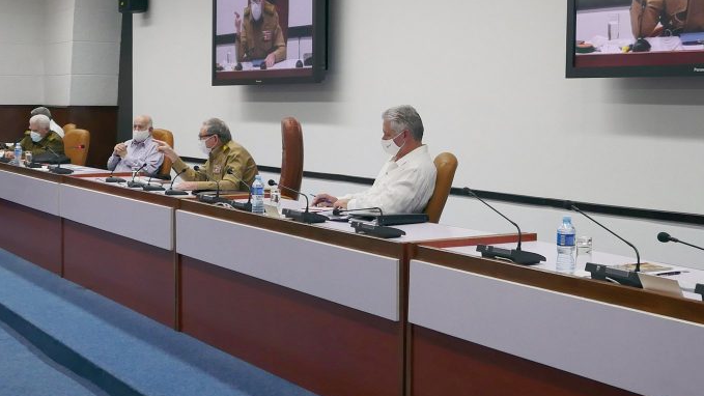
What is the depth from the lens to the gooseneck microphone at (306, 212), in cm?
357.6
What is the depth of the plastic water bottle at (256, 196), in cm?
396.1
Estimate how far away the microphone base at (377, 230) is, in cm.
324.8
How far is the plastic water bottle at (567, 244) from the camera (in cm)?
278.7
